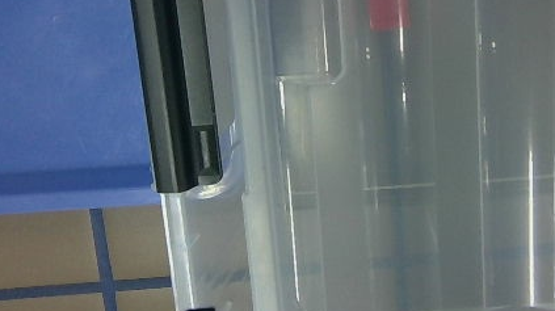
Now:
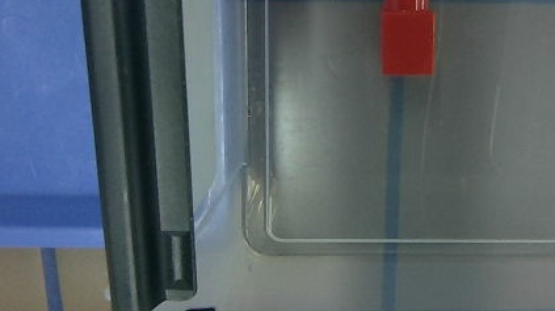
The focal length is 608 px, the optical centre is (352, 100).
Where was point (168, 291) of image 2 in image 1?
[200, 177]
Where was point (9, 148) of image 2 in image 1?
[62, 129]
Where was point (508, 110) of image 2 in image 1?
[481, 60]
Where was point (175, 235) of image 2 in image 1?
[202, 130]
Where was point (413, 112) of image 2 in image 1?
[400, 68]
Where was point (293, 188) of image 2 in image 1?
[303, 144]
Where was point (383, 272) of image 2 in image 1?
[389, 216]
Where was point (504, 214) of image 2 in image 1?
[490, 154]
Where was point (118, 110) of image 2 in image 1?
[154, 26]
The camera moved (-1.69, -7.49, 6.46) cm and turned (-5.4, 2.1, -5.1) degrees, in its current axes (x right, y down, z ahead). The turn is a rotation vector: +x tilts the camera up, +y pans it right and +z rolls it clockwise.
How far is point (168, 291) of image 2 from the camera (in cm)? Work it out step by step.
Same point in image 1: (200, 177)
Lens distortion: small
With the camera's turn undone = (200, 177) rotated by (5.4, -2.1, 5.1) degrees = (173, 105)
Shift in y = 105 - 291 = -186 px
Pixels from centre = 105 - 100 = 5 px
Depth = (focal length * move down - pixels from centre * move ahead) / shift = (608 * (-7.49) - 5 * 6.46) / (-186) = (-4553.92 - 32.3) / (-186) = -4586.22 / (-186) = 24.7 cm
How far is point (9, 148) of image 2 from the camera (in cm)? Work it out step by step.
Same point in image 1: (62, 129)
Lens distortion: small
With the camera's turn undone = (62, 129) rotated by (5.4, -2.1, 5.1) degrees = (35, 44)
Shift in y = 44 - 148 = -104 px
Pixels from centre = 44 - 100 = -56 px
Depth = (focal length * move down - pixels from centre * move ahead) / shift = (608 * (-7.49) - (-56) * 6.46) / (-104) = (-4553.92 - (-361.76)) / (-104) = -4192.16 / (-104) = 40.3 cm
